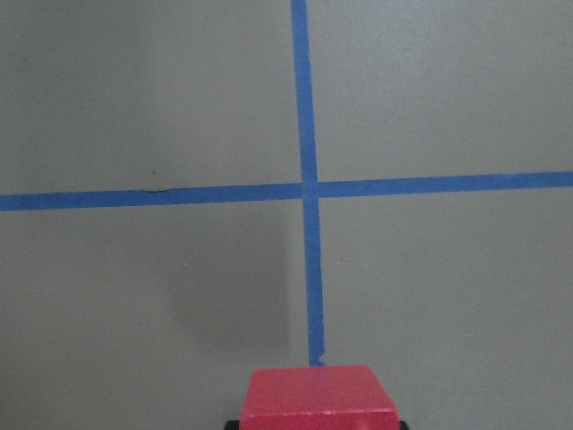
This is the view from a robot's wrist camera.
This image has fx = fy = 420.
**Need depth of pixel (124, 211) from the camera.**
0.253 m

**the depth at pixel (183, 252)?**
0.252 m

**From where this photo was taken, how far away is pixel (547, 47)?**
0.256 m

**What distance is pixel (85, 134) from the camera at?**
0.255 m

